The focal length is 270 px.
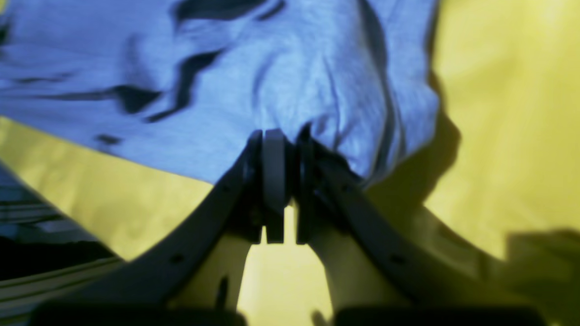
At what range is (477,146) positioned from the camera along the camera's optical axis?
0.445 feet

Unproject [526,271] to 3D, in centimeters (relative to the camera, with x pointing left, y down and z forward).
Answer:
(-10.9, 5.1, 12.6)

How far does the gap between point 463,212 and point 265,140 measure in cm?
10.8

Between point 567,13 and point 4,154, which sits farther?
point 4,154

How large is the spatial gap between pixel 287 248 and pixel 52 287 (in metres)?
0.319

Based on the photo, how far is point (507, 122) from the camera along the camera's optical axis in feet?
0.428

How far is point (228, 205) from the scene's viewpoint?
0.076 m

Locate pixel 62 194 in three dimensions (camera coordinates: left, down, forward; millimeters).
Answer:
(261, 36, 303)

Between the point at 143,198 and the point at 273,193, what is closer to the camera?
the point at 273,193

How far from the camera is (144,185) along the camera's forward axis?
0.242 meters

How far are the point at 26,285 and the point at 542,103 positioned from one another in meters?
0.482

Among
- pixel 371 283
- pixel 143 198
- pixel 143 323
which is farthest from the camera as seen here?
pixel 143 198

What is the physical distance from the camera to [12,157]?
0.362m

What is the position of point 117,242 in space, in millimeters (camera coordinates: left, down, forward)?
(166, 77, 256)

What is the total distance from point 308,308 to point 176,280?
0.462 feet

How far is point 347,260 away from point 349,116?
0.058m

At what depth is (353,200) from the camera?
0.078 metres

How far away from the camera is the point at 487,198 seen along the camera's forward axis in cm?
13.3

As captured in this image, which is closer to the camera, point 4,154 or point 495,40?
point 495,40

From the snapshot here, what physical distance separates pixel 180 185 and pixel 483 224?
0.200 metres

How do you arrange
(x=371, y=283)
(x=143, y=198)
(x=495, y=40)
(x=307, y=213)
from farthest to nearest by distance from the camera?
(x=143, y=198) > (x=495, y=40) > (x=307, y=213) > (x=371, y=283)

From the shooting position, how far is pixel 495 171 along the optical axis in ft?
0.432

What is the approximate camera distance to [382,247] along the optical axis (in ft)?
0.202
